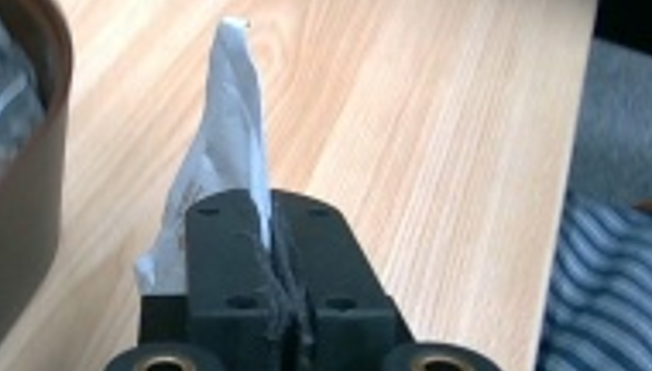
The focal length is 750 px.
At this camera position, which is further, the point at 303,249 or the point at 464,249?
the point at 464,249

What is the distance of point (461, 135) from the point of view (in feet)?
0.90

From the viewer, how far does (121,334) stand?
0.19 m

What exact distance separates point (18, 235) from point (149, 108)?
9.3cm

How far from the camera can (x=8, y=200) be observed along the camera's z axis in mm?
139

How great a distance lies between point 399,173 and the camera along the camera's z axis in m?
0.25

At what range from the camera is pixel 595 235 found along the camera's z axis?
29.9 centimetres

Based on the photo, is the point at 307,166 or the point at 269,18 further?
the point at 269,18

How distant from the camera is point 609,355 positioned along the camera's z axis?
0.26m

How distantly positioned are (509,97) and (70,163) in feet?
0.54

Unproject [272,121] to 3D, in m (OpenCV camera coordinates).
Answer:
(-0.019, -0.021, 0.251)

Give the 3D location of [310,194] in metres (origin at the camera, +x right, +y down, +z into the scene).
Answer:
(-0.006, 0.003, 0.236)

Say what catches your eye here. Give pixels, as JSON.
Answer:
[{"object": "white sachet", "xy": [228, 145]}]

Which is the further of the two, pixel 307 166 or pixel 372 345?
pixel 307 166

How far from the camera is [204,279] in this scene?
0.09m

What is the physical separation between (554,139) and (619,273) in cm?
5.4

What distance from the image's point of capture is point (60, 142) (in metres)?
0.16

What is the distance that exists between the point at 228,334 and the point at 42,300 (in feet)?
0.39
